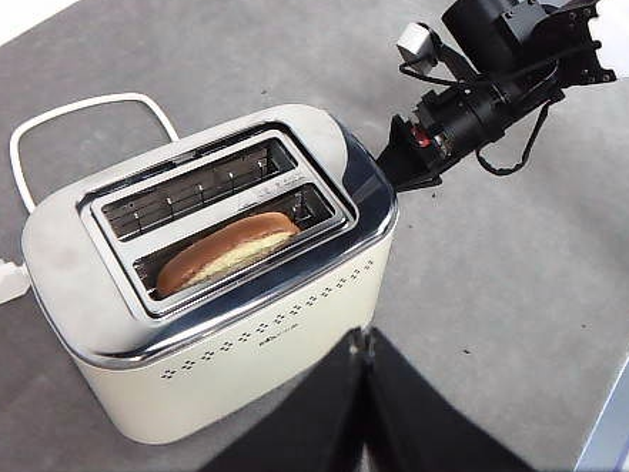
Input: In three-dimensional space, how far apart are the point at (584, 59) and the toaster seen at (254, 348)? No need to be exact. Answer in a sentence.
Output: Going straight from the point at (584, 59) to the toaster seen at (254, 348) covers 32cm.
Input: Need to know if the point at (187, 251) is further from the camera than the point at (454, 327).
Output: no
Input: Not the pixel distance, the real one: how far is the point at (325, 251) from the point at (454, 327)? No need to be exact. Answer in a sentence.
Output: From the point at (325, 251) to the point at (454, 327) it is 23cm.
